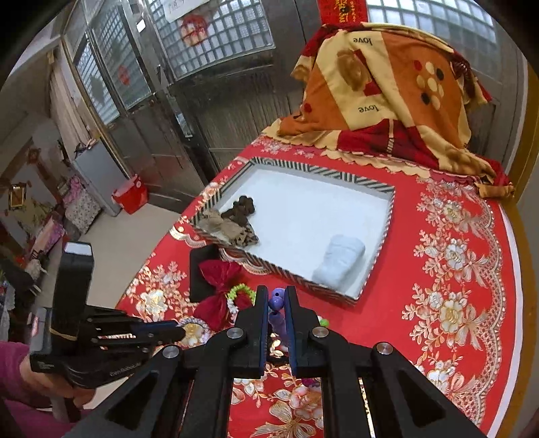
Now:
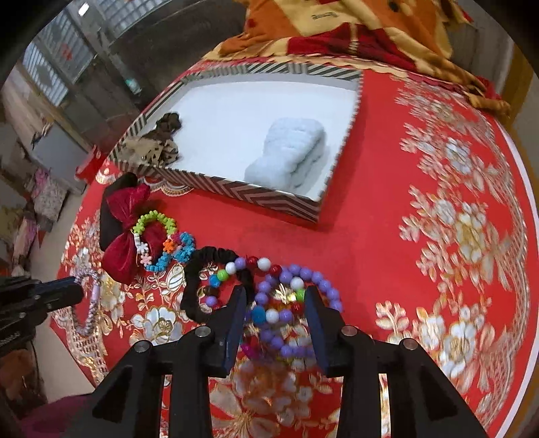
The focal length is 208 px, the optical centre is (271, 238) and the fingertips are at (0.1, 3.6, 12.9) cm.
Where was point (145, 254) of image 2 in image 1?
[236, 314]
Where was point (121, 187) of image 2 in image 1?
[211, 257]
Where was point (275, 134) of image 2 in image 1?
[334, 249]
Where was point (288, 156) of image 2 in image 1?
[342, 269]
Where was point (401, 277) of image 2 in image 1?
[399, 342]
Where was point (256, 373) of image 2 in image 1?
[306, 393]
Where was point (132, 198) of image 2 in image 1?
[225, 270]
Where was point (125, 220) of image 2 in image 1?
[217, 285]
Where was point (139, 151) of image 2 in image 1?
[226, 231]
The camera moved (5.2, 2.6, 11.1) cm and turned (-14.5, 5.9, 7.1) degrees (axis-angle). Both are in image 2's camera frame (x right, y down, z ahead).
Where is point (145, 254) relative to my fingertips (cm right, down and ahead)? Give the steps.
Same point in image 1: (236, 314)
Lens distortion: too large to triangulate
Estimated depth ≈ 17.2 cm
Right of the camera ≈ -12.0 cm
Down from the camera ≈ 1.5 cm
Offset = (right, down, depth) − fingertips = (-12.0, 1.5, 17.2) − (0.1, 3.6, 12.9) = (-12.1, -2.1, 4.3) cm
Would closing now pinch that exact spot? no
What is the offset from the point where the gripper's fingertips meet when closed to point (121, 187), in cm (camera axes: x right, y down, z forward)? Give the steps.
Same point in image 1: (211, 257)
Lens distortion: too large to triangulate
Estimated depth ≈ 20.4 cm
Right of the camera ≈ -18.8 cm
Down from the camera ≈ -6.4 cm
Offset = (right, down, depth) − fingertips = (-18.8, -6.4, 20.4) − (0.1, 3.6, 12.9) = (-18.9, -10.0, 7.5) cm
Would closing now pinch that exact spot? no
